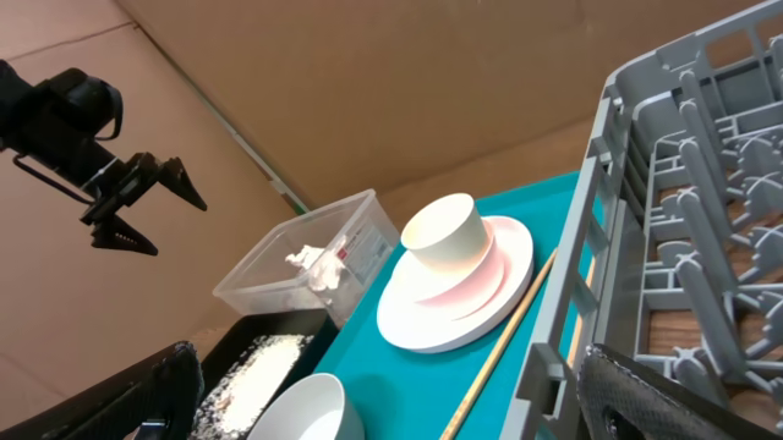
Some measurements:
The chopstick @ (509, 330), the bowl @ (311, 414): which is nearer to the fingertips?
1. the bowl 2. the chopstick
=> 2
